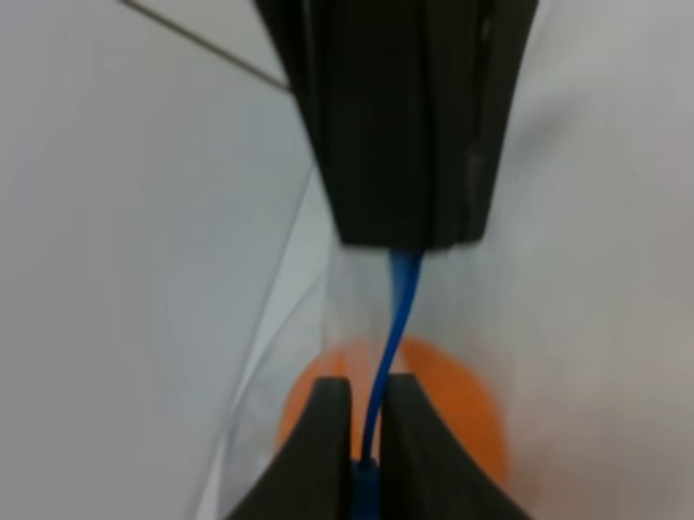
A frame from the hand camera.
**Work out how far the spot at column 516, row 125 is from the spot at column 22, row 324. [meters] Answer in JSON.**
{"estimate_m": 0.388}

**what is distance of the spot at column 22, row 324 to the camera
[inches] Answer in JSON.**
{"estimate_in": 19.8}

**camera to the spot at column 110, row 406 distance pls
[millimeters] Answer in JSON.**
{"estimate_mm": 528}

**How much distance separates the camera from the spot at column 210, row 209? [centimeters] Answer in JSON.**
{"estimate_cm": 61.9}

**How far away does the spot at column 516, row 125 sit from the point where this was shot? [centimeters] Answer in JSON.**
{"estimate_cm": 34.0}

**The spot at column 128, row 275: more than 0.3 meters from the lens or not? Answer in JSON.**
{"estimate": true}

